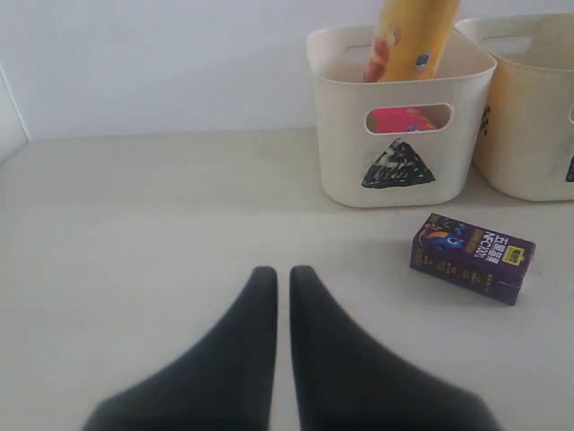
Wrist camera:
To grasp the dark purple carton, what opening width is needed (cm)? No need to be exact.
6
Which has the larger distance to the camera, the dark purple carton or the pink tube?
pink tube
